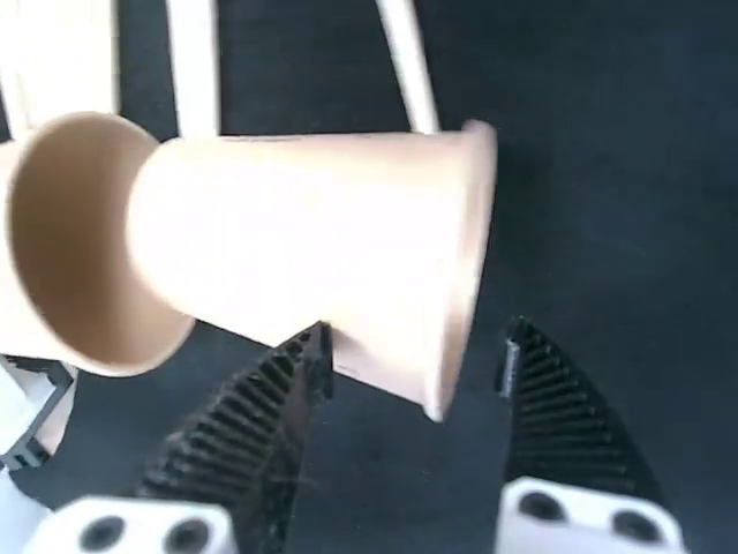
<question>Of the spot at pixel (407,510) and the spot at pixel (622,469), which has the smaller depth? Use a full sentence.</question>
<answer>Comparing how far the spot at pixel (407,510) and the spot at pixel (622,469) are from the camera, the nearer is the spot at pixel (622,469).</answer>
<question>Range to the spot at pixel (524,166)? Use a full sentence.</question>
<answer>The spot at pixel (524,166) lies at roughly 16.2 cm from the camera.</answer>
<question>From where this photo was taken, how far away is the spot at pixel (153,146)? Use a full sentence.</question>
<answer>The distance between the lens and the spot at pixel (153,146) is 17.8 cm.</answer>
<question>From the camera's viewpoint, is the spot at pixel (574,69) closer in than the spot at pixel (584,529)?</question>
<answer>No</answer>
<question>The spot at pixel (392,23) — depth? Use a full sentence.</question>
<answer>Seen from the camera, the spot at pixel (392,23) lies at a depth of 14.8 cm.</answer>
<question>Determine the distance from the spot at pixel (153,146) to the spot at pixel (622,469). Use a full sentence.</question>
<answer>A string stretched from the spot at pixel (153,146) to the spot at pixel (622,469) would measure 16.4 cm.</answer>
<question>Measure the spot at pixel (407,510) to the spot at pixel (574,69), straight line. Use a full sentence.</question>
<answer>The straight-line distance between the spot at pixel (407,510) and the spot at pixel (574,69) is 20.4 cm.</answer>
